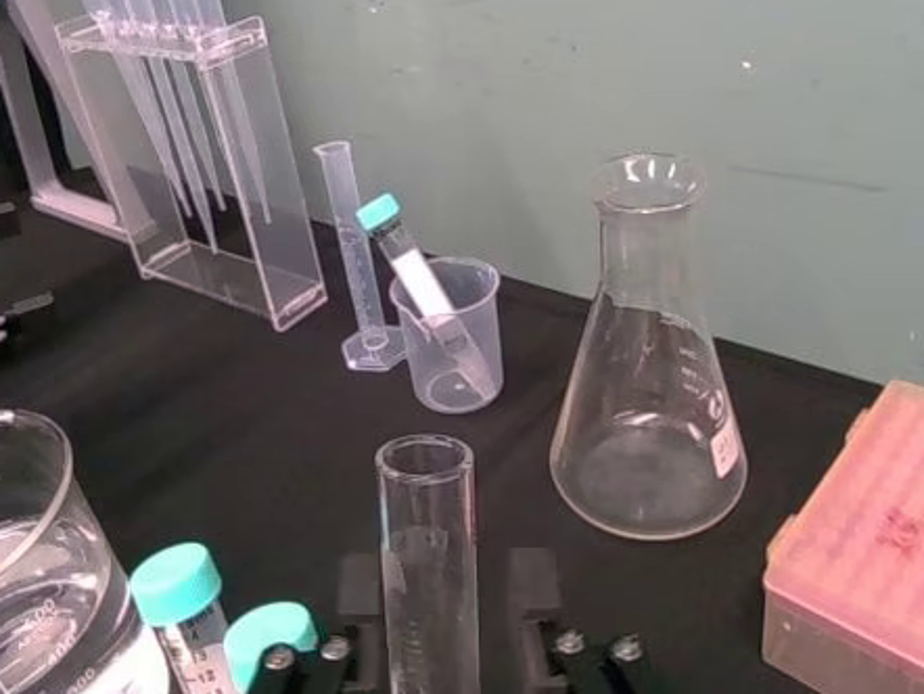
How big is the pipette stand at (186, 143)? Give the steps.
Actual size ~ 19.2 cm
Opposite edges: (159, 23), (223, 302)
Apparent size = sqrt((223 - 159)**2 + (302 - 23)**2) = 286 px
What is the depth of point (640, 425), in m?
0.329
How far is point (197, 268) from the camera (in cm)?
62.0
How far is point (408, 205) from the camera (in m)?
0.998
